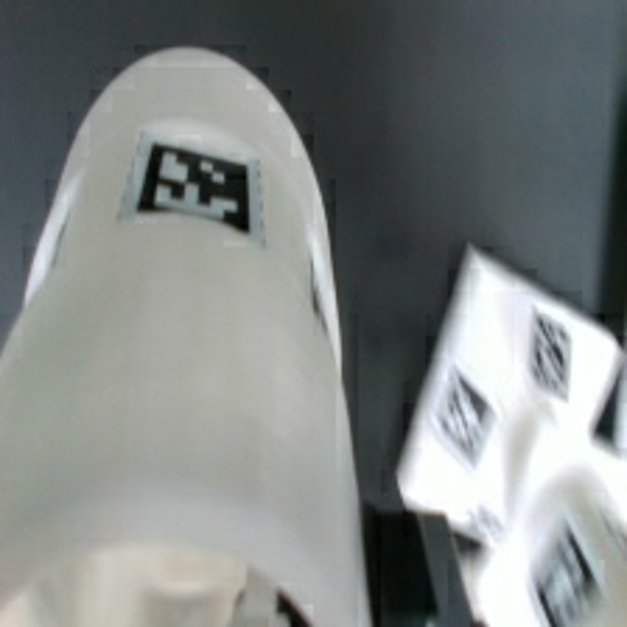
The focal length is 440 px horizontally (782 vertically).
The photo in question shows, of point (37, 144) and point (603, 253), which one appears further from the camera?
point (603, 253)

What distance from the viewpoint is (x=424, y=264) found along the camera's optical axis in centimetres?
22.3

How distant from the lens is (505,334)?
214 millimetres

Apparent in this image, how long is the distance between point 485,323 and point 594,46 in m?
0.086

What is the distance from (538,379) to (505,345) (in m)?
0.019

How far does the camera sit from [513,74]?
204 mm

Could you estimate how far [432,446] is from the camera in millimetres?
232

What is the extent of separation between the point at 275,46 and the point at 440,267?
0.332ft

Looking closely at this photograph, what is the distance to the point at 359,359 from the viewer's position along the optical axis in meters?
0.233

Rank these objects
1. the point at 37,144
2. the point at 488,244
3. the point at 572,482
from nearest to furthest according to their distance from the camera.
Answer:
1. the point at 572,482
2. the point at 37,144
3. the point at 488,244

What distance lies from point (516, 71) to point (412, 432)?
0.114 metres

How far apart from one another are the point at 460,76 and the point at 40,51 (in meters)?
0.183

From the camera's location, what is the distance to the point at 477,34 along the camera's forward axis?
199 millimetres

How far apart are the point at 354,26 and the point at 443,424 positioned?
119 millimetres

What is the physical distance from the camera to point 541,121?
0.210m

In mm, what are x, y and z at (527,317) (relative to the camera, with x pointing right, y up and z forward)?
(102, -2, 217)

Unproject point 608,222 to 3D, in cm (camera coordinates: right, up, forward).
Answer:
(14.7, 2.5, 22.4)

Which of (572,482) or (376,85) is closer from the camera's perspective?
(572,482)

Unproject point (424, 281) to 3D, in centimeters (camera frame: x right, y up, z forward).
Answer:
(5.4, 0.8, 22.5)

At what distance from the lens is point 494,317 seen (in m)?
0.215

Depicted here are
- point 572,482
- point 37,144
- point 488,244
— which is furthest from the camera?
point 488,244

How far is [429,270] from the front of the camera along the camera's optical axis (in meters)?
0.224

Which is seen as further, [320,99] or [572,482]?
[320,99]
